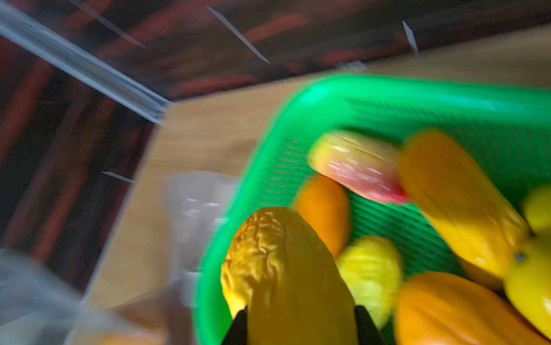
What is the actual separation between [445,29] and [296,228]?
12.24 inches

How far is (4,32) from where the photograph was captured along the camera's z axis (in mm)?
557

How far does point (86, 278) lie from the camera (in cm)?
68.2

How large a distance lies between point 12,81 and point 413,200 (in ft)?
2.55

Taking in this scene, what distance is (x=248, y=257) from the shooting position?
98mm

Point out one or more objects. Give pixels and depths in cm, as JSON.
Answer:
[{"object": "yellow mango", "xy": [290, 286], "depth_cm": 8.5}]

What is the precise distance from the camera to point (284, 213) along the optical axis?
0.11m

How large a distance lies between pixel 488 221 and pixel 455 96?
83mm

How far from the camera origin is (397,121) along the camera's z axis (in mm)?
223

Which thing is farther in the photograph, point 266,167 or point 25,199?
point 25,199

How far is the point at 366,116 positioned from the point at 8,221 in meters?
0.74

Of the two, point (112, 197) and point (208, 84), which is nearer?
point (208, 84)

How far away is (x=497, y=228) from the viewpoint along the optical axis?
15.8cm

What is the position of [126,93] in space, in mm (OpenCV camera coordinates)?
(-387, -192, 707)

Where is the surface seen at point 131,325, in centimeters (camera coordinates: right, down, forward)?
(-16.7, 16.7, 31.2)

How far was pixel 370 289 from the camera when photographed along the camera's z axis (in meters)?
0.20

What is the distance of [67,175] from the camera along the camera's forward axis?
0.65m

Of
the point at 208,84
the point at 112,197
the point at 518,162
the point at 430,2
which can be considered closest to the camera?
the point at 518,162
